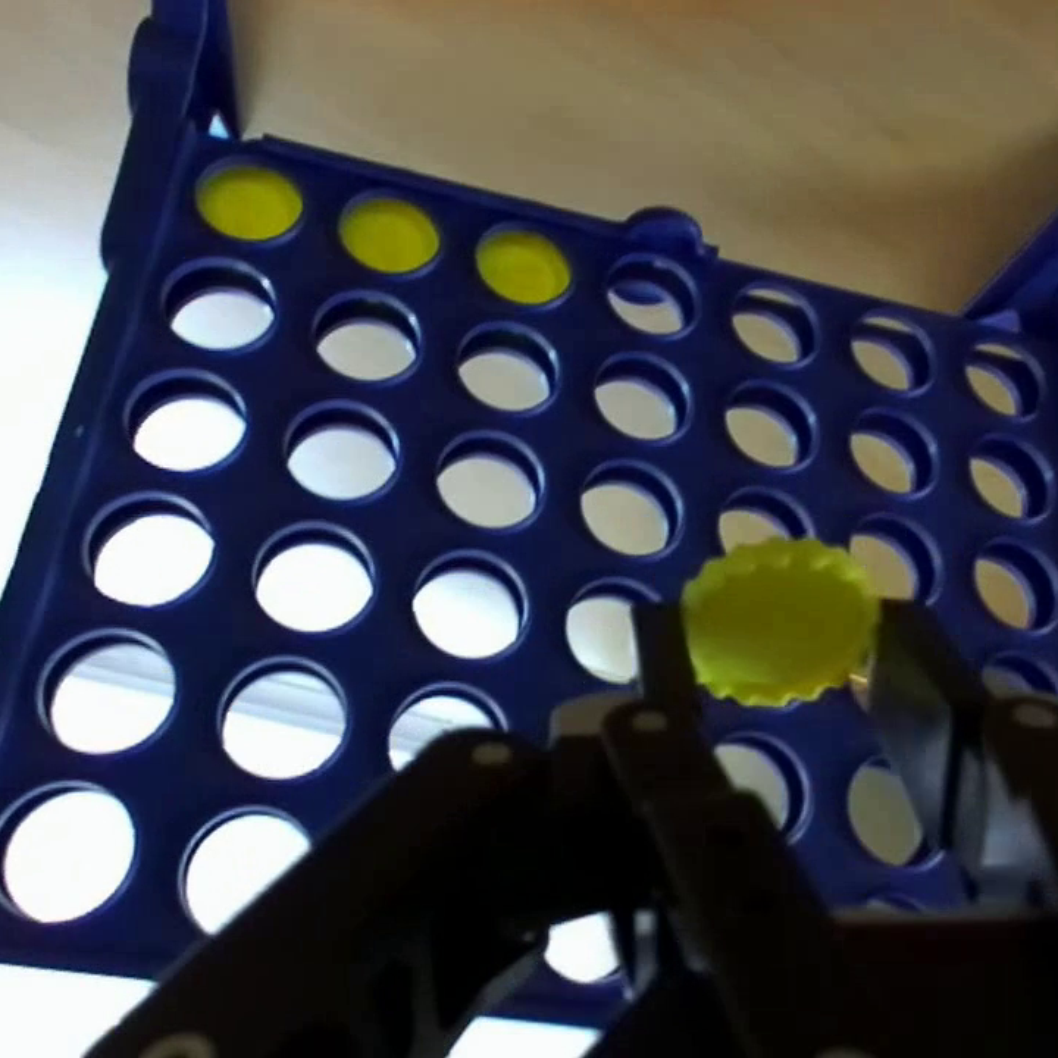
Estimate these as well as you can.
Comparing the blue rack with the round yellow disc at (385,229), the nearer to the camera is the round yellow disc.
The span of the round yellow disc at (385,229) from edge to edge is 25 mm.
